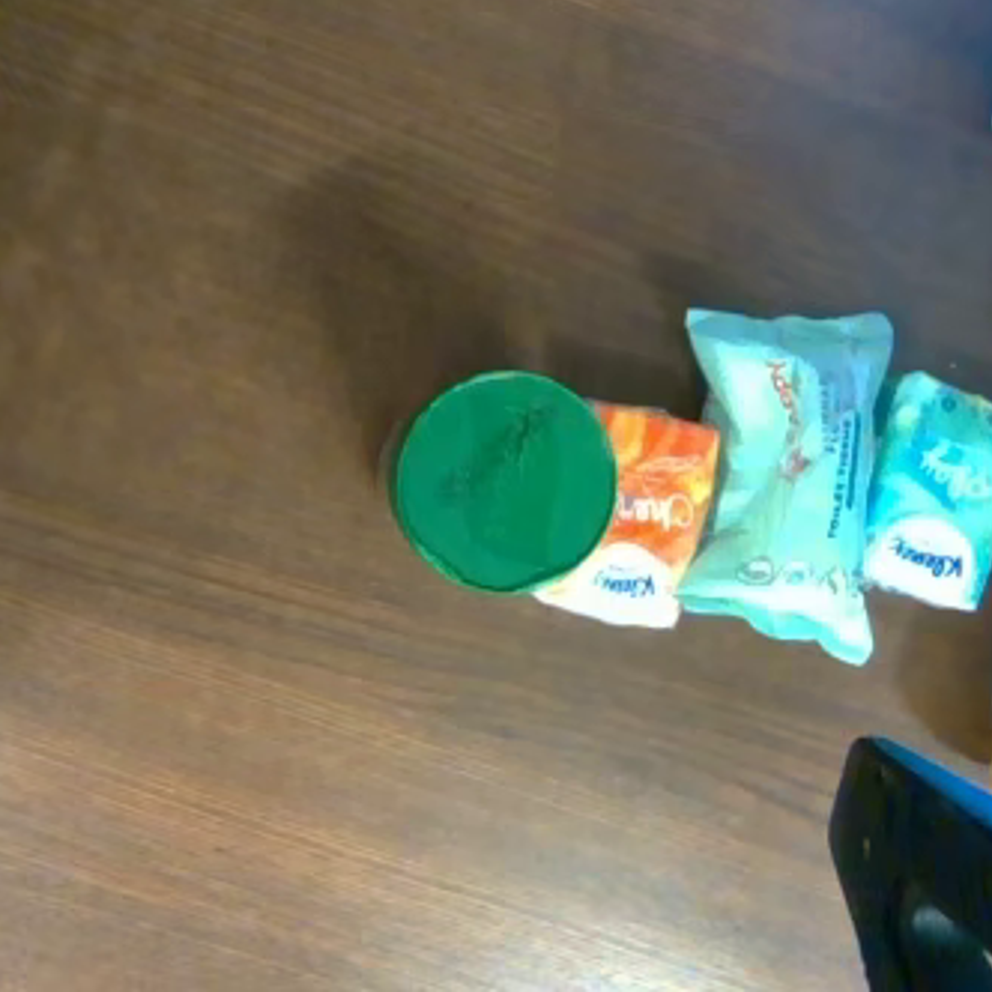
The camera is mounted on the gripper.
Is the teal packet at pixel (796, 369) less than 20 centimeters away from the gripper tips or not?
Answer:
no
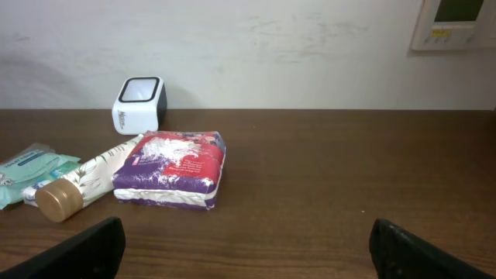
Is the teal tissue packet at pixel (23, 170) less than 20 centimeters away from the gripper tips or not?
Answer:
no
